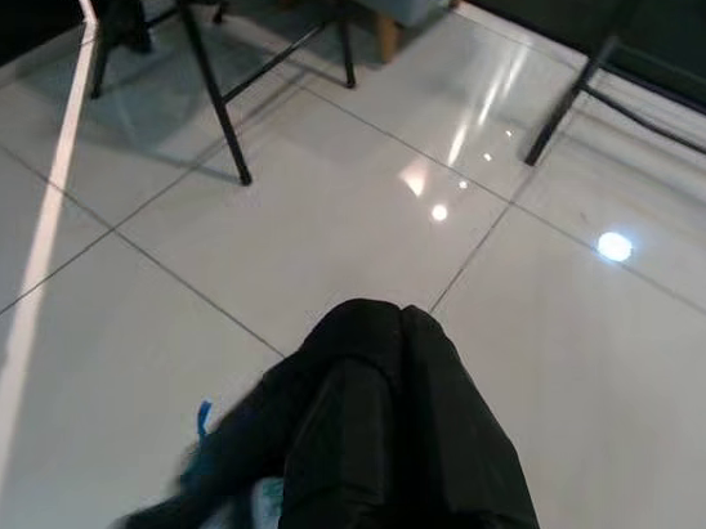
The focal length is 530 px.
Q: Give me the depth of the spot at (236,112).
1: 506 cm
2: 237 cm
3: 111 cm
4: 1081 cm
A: 3
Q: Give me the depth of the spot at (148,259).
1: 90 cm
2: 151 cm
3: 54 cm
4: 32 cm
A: 1
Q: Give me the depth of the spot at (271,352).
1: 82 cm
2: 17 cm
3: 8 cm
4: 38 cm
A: 1
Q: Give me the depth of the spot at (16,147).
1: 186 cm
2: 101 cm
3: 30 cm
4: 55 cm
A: 2
